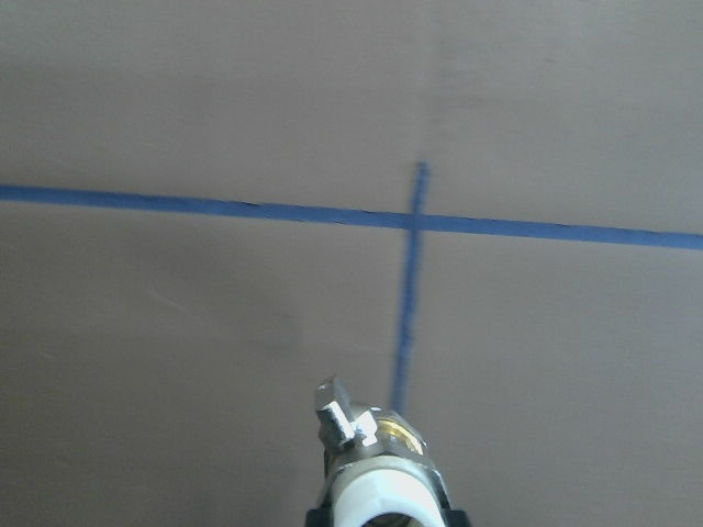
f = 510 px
- Is the spot at pixel <411, 491> at less than 0.36 metres from the camera? Write 1 for yes and 0 for no.
- 1
- Camera distance of the spot at pixel <275, 133>? A rough figure will do.
- 0.32 metres
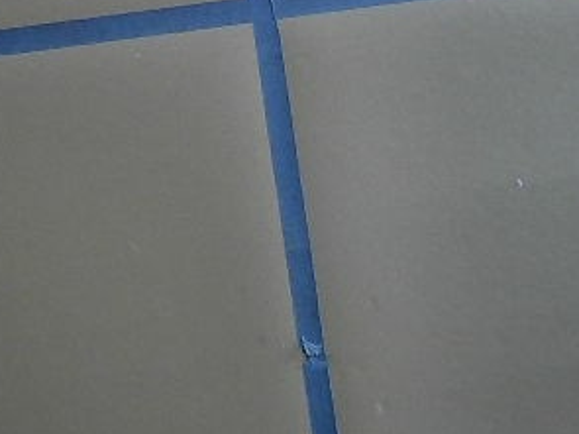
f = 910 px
- Is the spot at pixel <203, 124> at less than 0.2 metres from the camera? Write 1 for yes and 0 for no.
- 0
- Camera distance of the spot at pixel <442, 97>? A rough figure will do.
- 0.36 metres
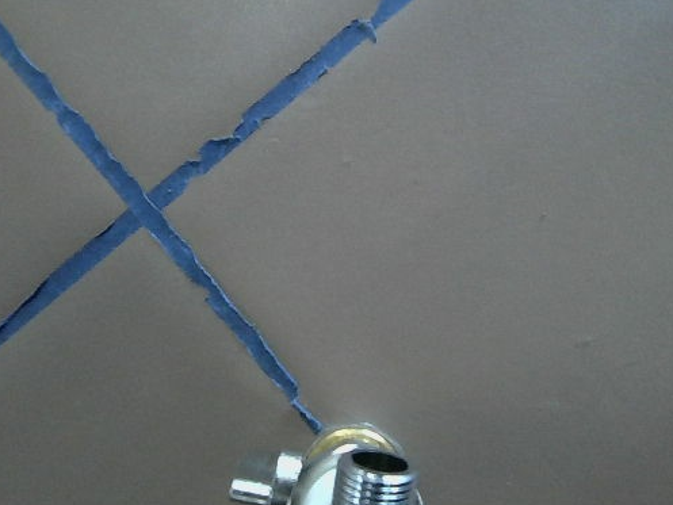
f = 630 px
- Is the spot at pixel <197, 266> at less than 0.7 metres from the camera? Write 1 for yes and 0 for no.
- 1
- Camera distance of the spot at pixel <248, 286>? A rough figure will do.
- 0.27 metres
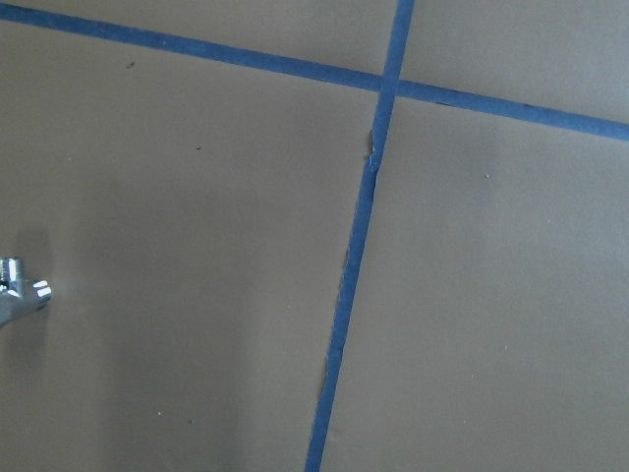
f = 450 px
- Is the spot at pixel <543, 173> at less than 0.7 metres from the camera? Write 1 for yes and 0 for no.
- 1
- Camera distance of the spot at pixel <225, 263>? A rough figure will do.
- 0.29 metres
